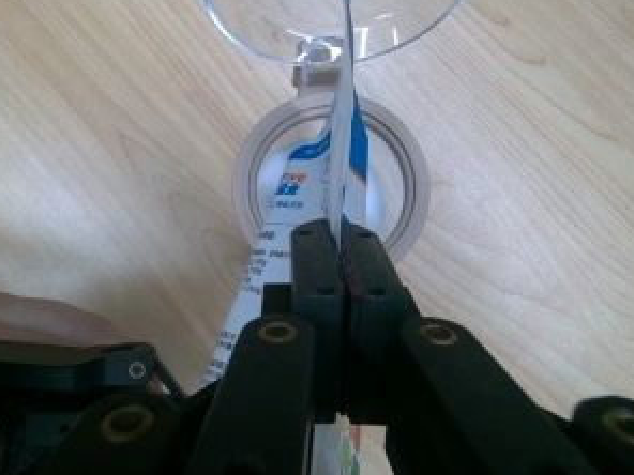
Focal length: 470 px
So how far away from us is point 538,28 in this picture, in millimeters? Somewhere near 295mm.
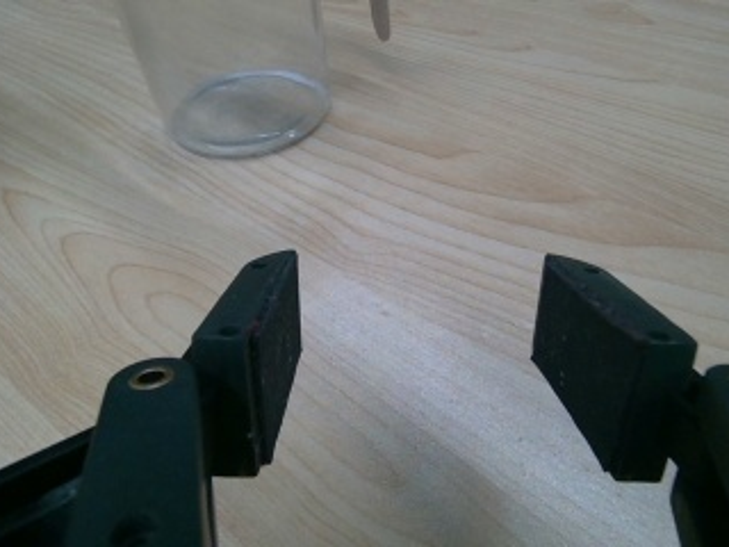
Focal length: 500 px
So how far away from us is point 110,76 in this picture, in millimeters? Somewhere near 268mm.
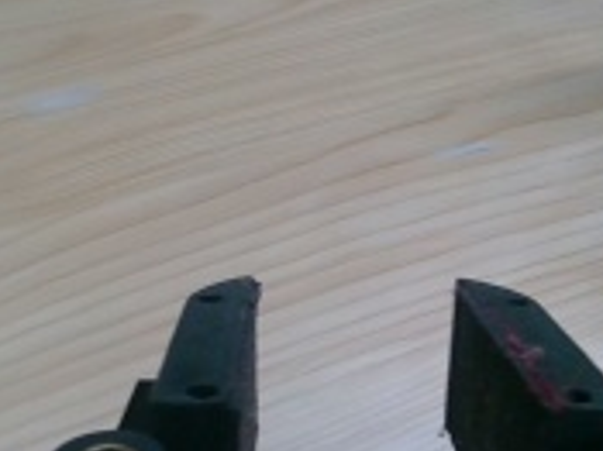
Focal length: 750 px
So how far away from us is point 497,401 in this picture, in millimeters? Somewhere near 85mm.
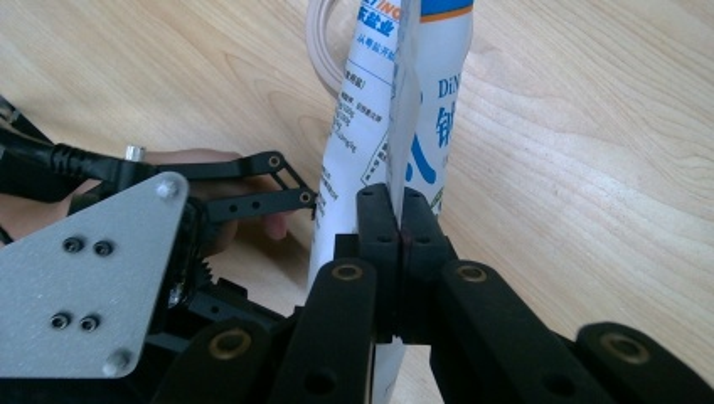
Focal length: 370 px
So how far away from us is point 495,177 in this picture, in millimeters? Somewhere near 256mm.
